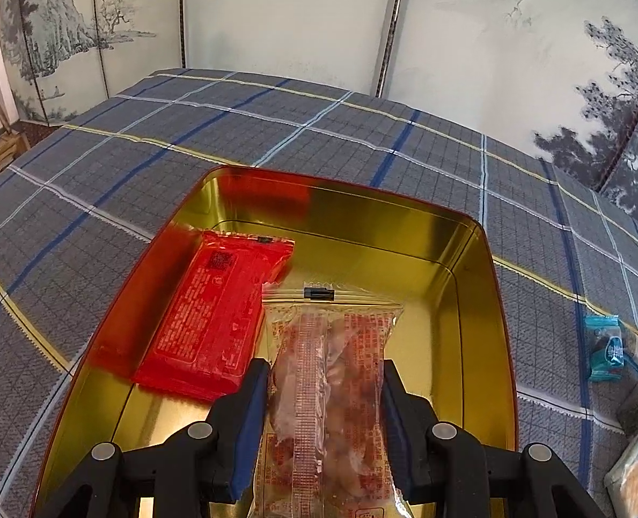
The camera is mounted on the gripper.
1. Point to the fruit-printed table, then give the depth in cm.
I can't see the fruit-printed table here.
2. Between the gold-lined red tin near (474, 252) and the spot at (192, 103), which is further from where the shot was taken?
The spot at (192, 103) is the more distant one.
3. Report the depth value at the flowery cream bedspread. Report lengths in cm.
I don't see any flowery cream bedspread in this image.
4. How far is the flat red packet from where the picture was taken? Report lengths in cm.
It's 16.4cm away.
